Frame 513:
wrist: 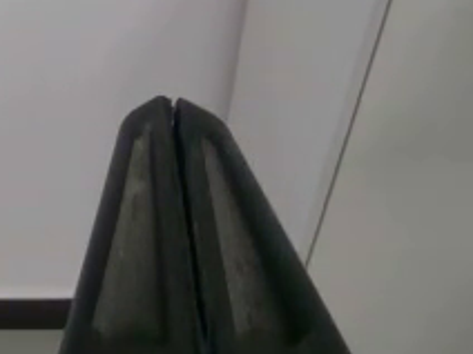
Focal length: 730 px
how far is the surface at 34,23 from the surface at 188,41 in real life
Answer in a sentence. Going straight from the surface at 188,41 to the surface at 34,23 covers 0.172 metres.
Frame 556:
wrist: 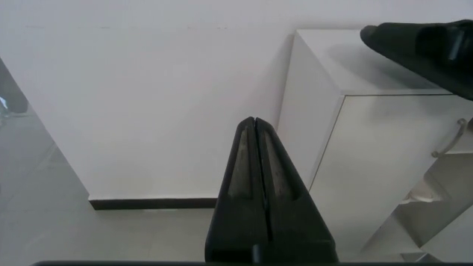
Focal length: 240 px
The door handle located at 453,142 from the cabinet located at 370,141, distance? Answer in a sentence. As the crow flies, the door handle located at 453,142 to the cabinet located at 370,141 is 0.167 metres.
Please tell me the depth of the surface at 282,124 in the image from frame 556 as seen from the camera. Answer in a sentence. Judging by eye, the surface at 282,124 in the image from frame 556 is 0.734 metres from the camera.
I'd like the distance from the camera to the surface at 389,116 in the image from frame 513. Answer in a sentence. The surface at 389,116 in the image from frame 513 has a depth from the camera of 0.553 metres.
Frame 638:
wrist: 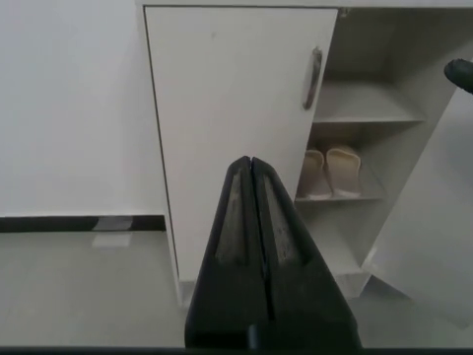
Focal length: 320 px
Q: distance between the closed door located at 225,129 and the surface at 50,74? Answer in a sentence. Measured point to point, the closed door located at 225,129 and the surface at 50,74 are 0.487 metres apart.
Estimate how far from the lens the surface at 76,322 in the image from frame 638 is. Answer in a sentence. The estimated depth of the surface at 76,322 in the image from frame 638 from the camera is 0.884 metres.
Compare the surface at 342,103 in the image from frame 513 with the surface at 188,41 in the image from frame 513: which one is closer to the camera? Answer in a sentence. Between the surface at 342,103 in the image from frame 513 and the surface at 188,41 in the image from frame 513, the lens is nearest to the surface at 342,103 in the image from frame 513.
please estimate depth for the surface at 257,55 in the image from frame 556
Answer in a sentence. Judging by eye, the surface at 257,55 in the image from frame 556 is 0.632 metres from the camera.
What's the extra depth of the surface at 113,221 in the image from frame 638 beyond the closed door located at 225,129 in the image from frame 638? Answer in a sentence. How much farther the surface at 113,221 in the image from frame 638 is than the closed door located at 225,129 in the image from frame 638 from the camera: 0.522 metres.
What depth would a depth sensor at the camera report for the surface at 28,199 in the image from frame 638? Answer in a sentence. The surface at 28,199 in the image from frame 638 sits 1.000 metres from the camera.
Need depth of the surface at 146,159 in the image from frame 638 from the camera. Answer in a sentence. The camera's distance to the surface at 146,159 in the image from frame 638 comes out to 0.951 metres.
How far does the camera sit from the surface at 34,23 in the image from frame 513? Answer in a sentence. The camera's distance to the surface at 34,23 in the image from frame 513 comes out to 0.753 metres.
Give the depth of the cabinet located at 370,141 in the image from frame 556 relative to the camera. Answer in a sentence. The range from the camera to the cabinet located at 370,141 in the image from frame 556 is 0.468 metres.
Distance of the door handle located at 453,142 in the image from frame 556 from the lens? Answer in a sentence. Judging by eye, the door handle located at 453,142 in the image from frame 556 is 0.473 metres from the camera.
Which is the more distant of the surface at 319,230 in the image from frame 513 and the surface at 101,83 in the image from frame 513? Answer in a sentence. Seen from the camera, of the surface at 319,230 in the image from frame 513 and the surface at 101,83 in the image from frame 513 the further one is the surface at 101,83 in the image from frame 513.
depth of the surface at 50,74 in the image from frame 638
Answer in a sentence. Relative to the camera, the surface at 50,74 in the image from frame 638 sits at a depth of 0.747 metres.
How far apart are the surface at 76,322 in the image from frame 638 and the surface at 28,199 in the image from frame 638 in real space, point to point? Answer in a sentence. The estimated distance from the surface at 28,199 in the image from frame 638 to the surface at 76,322 in the image from frame 638 is 0.418 metres.
